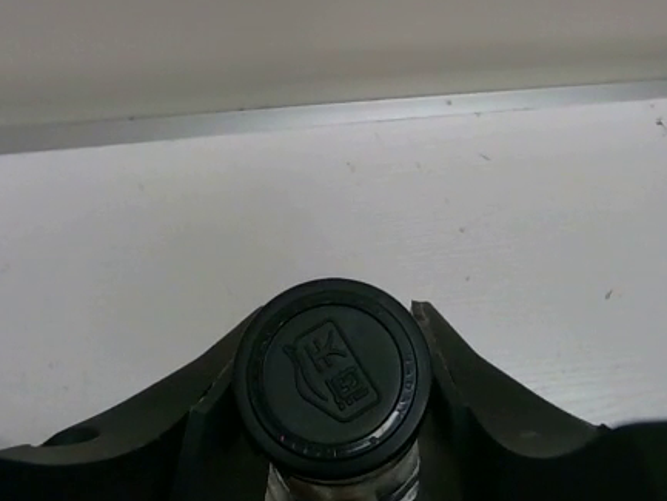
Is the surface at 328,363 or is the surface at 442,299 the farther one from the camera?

the surface at 442,299

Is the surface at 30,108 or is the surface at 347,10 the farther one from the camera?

the surface at 30,108

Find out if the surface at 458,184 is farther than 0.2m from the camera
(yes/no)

yes

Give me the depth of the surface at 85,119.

0.422m

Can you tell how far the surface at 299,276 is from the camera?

0.369m

